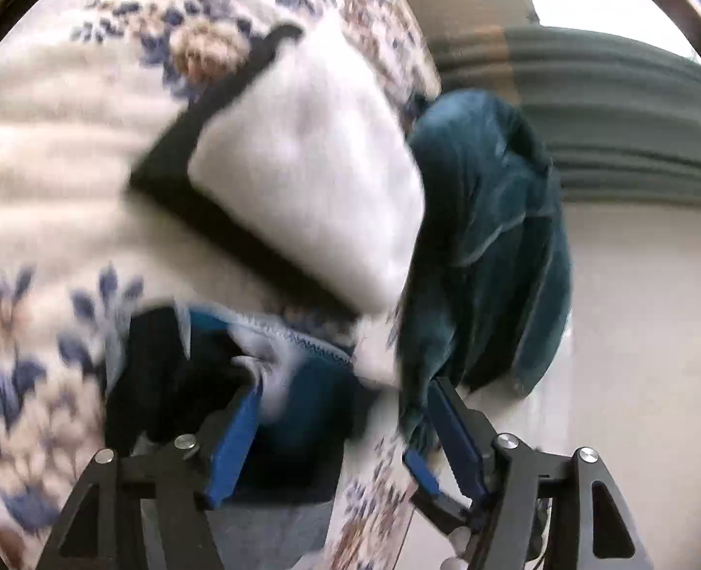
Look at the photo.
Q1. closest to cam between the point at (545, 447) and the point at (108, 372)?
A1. The point at (108, 372) is closer to the camera.

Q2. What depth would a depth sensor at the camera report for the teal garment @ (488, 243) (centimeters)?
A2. Somewhere near 47.5 cm.

